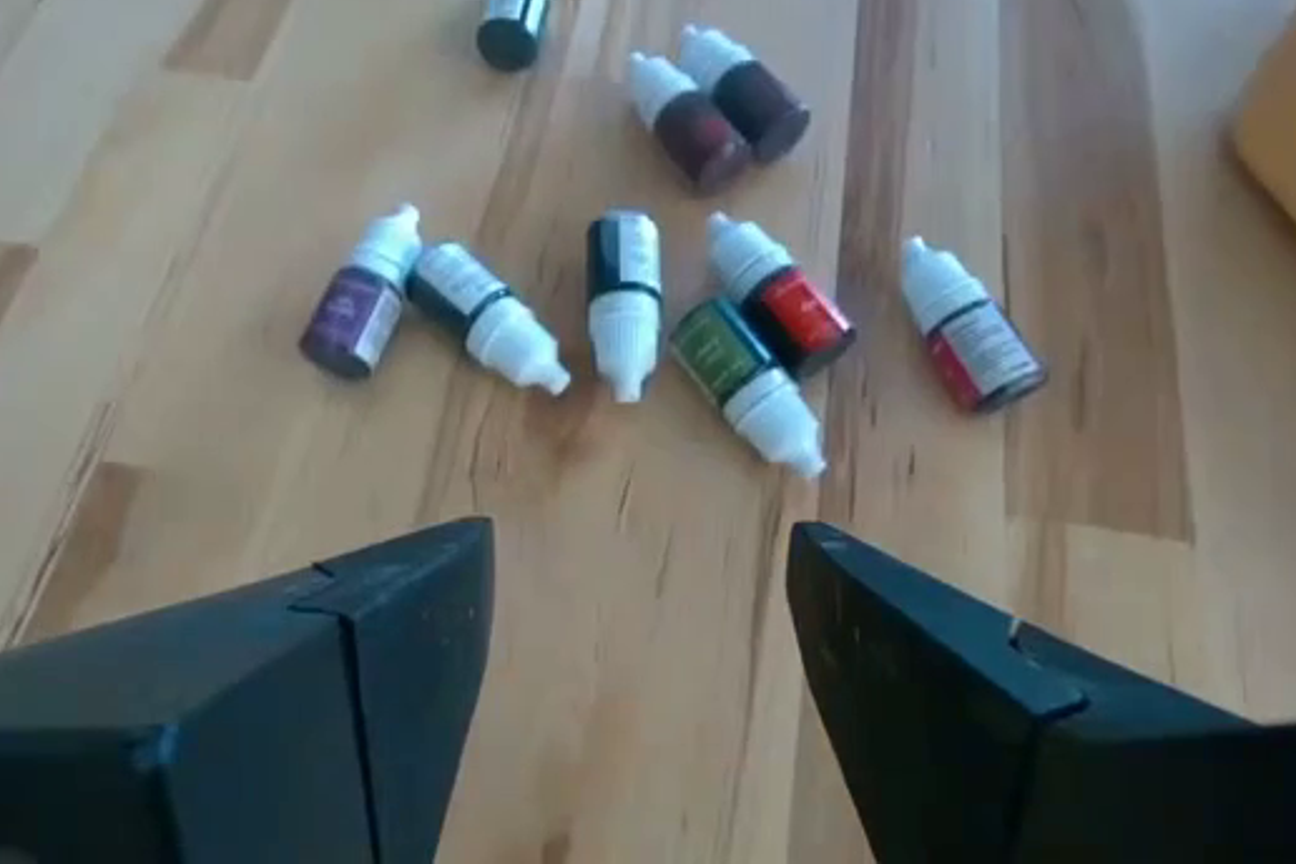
### Is it accurate to tell a viewer of this photo that the outlier bottle near (463, 297) sits on the left side of the white cap near (943, 287)?
yes

### Told to pick the object farther right in the photo, which should the robot choose: the white cap near (943, 287) or the dark bottle near (345, 337)?
the white cap

### Is the dark bottle near (345, 337) closer to the image's right edge than to its left edge?
no

